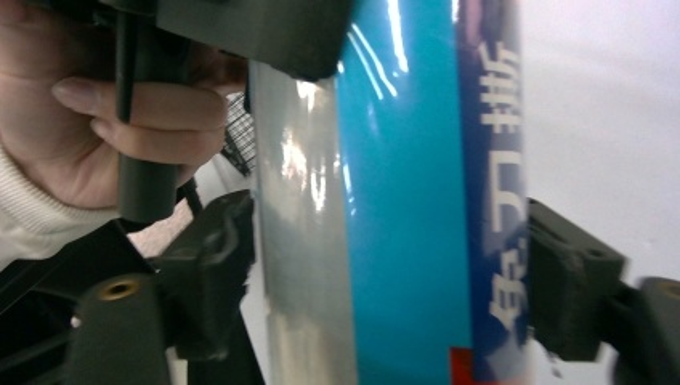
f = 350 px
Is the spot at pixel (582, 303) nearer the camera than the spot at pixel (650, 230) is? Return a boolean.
true
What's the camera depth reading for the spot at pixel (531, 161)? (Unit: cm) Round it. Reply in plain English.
The spot at pixel (531, 161) sits 21 centimetres from the camera.
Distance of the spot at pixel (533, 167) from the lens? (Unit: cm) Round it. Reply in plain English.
The scene depth at the spot at pixel (533, 167) is 21 centimetres.
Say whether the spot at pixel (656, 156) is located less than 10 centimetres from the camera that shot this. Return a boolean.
false
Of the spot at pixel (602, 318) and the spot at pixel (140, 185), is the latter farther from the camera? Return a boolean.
true
